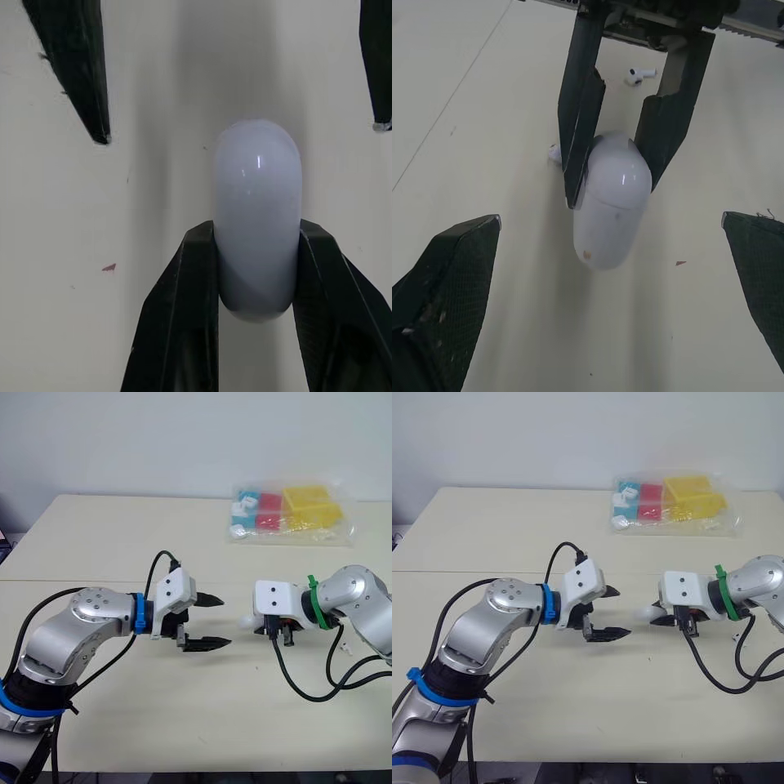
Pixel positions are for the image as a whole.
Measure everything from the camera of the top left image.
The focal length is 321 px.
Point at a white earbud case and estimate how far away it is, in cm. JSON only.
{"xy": [255, 204], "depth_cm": 7.0}
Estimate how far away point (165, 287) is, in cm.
6.6
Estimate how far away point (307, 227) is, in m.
0.08
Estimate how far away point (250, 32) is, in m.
0.21
